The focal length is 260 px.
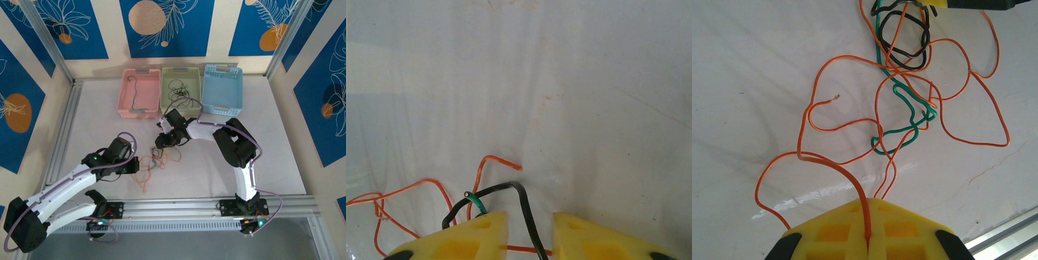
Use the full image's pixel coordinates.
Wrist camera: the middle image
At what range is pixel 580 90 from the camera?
9.1 centimetres

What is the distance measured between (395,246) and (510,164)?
14.5 centimetres

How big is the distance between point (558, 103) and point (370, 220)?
210mm

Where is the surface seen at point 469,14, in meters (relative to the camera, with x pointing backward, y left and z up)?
(-0.122, 0.023, 0.055)

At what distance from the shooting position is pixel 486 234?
73 mm

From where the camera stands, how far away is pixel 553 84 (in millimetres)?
97

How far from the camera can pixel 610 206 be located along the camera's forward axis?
0.290 feet

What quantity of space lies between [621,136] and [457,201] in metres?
0.097

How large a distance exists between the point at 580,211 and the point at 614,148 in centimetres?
2.8

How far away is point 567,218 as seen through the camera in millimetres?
83

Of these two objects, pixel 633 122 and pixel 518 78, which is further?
pixel 518 78

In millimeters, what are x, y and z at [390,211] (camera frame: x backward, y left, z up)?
(-198, 98, -62)

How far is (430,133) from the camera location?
152 mm

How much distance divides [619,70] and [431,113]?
0.352 ft

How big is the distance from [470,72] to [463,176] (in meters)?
0.054

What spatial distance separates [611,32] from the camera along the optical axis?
0.082 m

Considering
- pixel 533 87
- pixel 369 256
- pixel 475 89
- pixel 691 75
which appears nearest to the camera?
pixel 691 75

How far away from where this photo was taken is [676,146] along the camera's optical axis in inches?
2.90

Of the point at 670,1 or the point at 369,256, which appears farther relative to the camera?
the point at 369,256

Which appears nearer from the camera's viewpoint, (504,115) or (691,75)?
(691,75)

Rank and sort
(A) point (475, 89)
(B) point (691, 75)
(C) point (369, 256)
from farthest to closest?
(C) point (369, 256)
(A) point (475, 89)
(B) point (691, 75)

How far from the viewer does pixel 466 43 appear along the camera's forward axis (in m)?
0.125

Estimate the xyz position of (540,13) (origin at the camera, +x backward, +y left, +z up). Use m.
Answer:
(-0.098, -0.008, 0.044)
